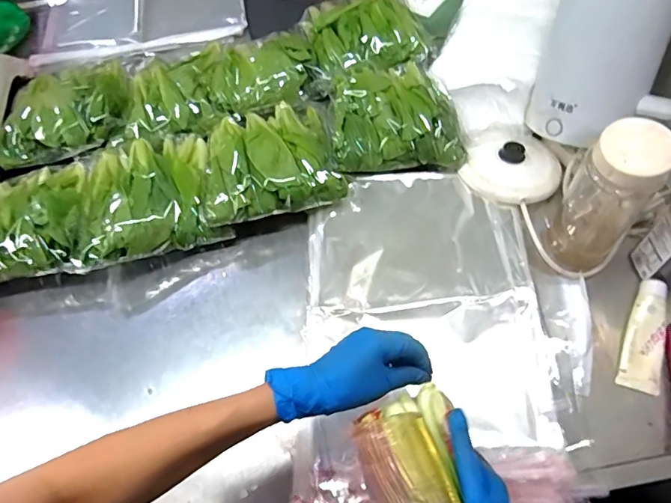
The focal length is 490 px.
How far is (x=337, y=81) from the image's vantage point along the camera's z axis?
0.760 meters

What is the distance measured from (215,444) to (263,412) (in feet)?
0.154

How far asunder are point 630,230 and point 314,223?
1.392ft

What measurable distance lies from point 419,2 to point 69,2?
74.0 centimetres

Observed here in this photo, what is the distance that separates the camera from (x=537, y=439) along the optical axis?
0.507 m

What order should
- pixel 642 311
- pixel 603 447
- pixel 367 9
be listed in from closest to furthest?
pixel 603 447, pixel 642 311, pixel 367 9

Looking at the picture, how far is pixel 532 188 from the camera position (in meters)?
0.655

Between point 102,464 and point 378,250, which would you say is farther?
point 378,250

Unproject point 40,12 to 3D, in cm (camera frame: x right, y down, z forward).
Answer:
(-63.0, -51.0, 103.5)

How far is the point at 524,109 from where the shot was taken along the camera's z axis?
711 millimetres

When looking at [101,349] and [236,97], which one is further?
[236,97]

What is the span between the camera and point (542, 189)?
667 mm

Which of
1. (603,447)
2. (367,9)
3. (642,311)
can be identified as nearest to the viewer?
(603,447)

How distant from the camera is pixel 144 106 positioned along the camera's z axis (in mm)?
769

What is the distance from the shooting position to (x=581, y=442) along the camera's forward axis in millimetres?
514

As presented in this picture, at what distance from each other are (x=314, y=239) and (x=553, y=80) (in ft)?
1.377

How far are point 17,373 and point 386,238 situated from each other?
521 millimetres

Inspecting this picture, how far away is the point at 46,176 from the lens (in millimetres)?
720

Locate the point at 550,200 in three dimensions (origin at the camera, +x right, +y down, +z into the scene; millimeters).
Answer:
(303, -71, 687)

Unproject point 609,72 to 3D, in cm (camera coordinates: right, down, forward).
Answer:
(37.2, -24.2, 65.8)

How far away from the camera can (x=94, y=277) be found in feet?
2.245

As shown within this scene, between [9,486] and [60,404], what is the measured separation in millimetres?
281

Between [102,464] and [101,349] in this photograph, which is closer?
[102,464]
